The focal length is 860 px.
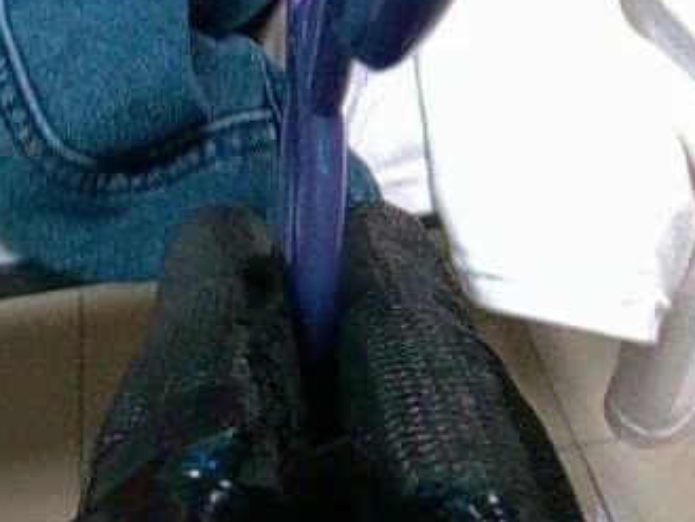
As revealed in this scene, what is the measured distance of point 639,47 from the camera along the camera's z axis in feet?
0.806

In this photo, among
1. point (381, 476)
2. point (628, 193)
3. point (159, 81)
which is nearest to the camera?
point (381, 476)

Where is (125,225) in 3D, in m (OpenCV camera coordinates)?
(-0.054, -0.009, 0.201)

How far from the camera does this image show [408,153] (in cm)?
25.1

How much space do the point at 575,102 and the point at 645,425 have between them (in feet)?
0.429

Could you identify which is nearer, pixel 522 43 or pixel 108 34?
pixel 108 34

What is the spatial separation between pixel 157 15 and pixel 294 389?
0.533 ft

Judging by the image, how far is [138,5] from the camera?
0.209 metres

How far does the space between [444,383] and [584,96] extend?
0.195 metres

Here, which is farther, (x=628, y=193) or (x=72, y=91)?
(x=628, y=193)

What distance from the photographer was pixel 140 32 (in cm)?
20.6

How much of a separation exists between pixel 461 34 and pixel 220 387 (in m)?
0.209

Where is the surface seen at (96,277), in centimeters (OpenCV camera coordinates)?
(-6.2, 0.4, 20.6)

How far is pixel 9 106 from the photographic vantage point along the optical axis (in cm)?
20.0

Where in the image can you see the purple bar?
(307, 1)

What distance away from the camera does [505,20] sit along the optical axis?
248 mm

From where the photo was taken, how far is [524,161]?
24.5 cm

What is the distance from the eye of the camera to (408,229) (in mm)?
84
